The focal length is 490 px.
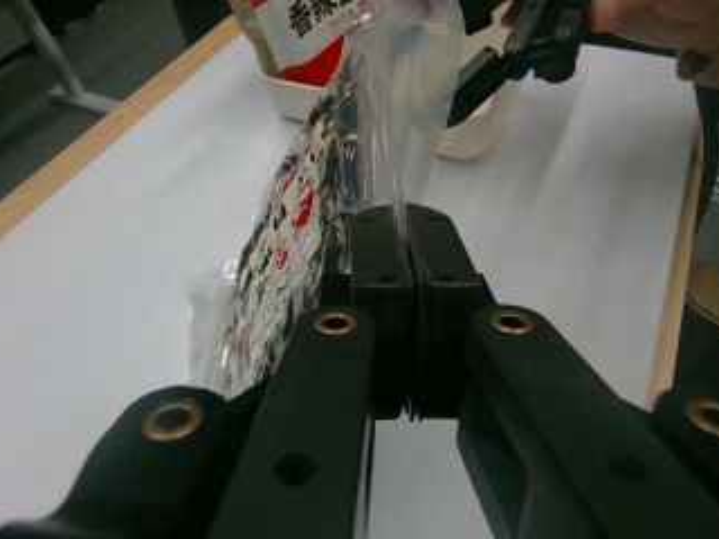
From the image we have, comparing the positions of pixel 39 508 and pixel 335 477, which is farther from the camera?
pixel 39 508

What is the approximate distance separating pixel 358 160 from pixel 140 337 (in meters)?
0.267

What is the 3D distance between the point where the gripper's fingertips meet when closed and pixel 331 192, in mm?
46

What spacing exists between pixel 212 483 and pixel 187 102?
1.770ft

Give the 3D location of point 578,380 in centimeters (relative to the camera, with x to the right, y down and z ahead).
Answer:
(2.9, 1.5, 6.4)

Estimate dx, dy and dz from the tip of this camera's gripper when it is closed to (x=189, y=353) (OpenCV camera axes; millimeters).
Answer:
(-120, 61, 220)

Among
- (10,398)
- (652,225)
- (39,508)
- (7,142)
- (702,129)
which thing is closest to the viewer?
(39,508)

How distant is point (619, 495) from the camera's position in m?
0.048

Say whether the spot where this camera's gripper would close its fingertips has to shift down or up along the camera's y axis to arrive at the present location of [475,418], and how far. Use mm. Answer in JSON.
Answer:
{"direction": "down", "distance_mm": 30}

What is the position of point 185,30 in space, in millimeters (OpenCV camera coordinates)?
(-517, -710, 1448)

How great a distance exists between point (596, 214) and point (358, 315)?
348 mm

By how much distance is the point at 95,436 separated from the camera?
304mm

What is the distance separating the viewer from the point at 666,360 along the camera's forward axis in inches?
11.76

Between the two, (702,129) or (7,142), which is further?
(7,142)

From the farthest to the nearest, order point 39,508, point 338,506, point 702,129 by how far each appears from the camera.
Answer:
point 702,129 > point 39,508 > point 338,506

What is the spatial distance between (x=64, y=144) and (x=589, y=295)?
5.871 feet

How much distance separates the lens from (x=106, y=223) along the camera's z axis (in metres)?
0.421

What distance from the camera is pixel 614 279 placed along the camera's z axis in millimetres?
336

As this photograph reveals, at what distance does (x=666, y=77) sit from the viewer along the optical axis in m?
0.465

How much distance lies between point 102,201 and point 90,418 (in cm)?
21.2

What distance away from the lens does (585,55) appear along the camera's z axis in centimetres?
50.2

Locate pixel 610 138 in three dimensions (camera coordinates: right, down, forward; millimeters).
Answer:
(219, -115, 422)

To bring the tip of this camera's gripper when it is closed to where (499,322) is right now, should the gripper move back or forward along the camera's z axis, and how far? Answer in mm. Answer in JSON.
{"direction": "back", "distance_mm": 29}

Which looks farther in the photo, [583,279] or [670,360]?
[583,279]

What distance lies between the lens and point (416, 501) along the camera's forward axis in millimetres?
263

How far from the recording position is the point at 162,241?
40.0cm

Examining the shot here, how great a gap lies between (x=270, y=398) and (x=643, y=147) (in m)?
0.448
